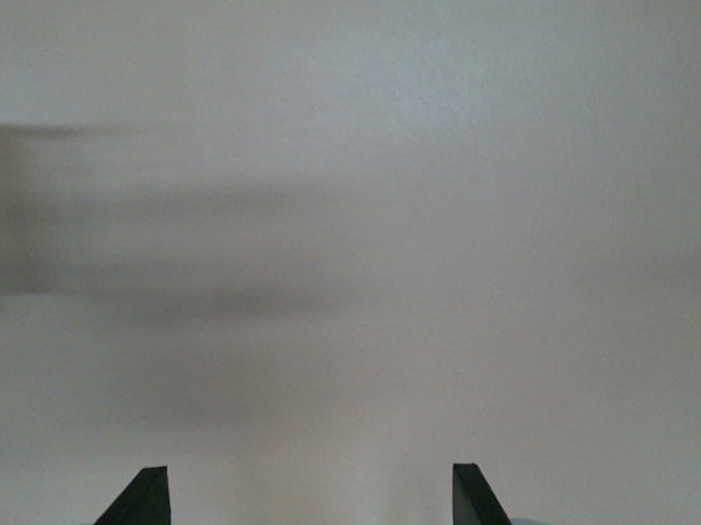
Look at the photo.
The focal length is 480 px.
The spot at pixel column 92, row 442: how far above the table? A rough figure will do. 0 cm.
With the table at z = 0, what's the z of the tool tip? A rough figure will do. 37 cm.
